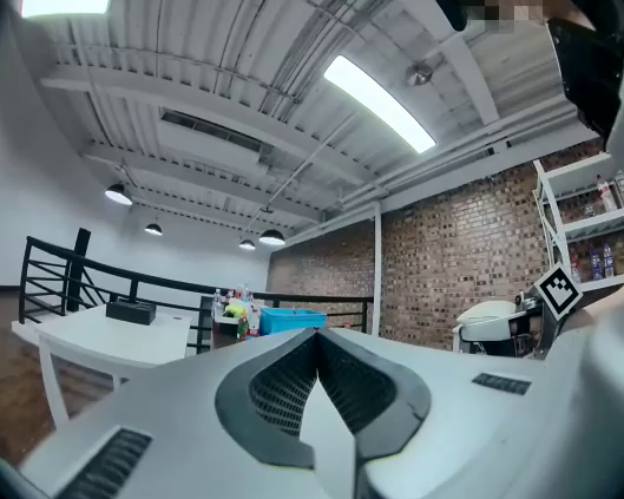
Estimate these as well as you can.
<question>What's the range from the camera to the surface at (163,323) in cm?</question>
<answer>85 cm</answer>
<question>Is the surface at (336,161) further back in the scene than the surface at (276,169)?</question>
<answer>no</answer>
<question>how far away is the surface at (182,100) from the camera in this shot
Use cm.</question>
<answer>128 cm</answer>
